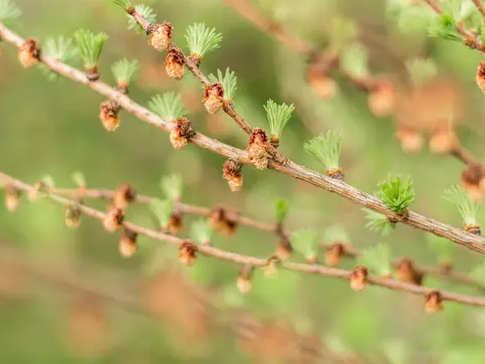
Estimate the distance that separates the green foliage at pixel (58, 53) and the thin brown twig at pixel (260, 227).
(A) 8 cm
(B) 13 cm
A

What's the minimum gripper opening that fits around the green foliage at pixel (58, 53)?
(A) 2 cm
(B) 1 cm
B

